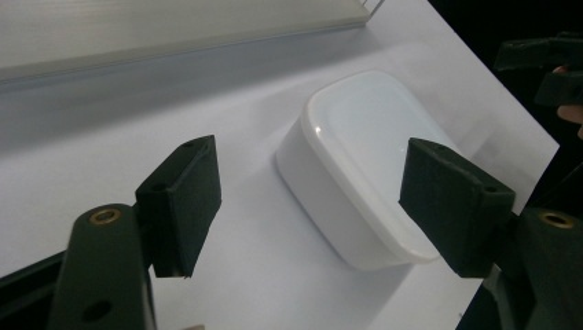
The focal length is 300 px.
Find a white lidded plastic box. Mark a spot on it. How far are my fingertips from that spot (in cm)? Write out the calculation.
Where the fingertips would meet: pixel (304, 152), depth ≈ 10.8 cm
White lidded plastic box: pixel (365, 158), depth ≈ 17.8 cm
Ahead = object depth - fingertip depth = 17.8 - 10.8 = 7.0 cm
Right of the fingertips ≈ 3.9 cm
Down from the fingertips ≈ 0.1 cm
Total distance = √(ahead² + right² + down²) = √(7.0² + 3.9² + 0.1²) = 8.0 cm
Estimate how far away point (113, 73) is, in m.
0.202
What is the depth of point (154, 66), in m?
0.219
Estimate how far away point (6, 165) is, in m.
0.153
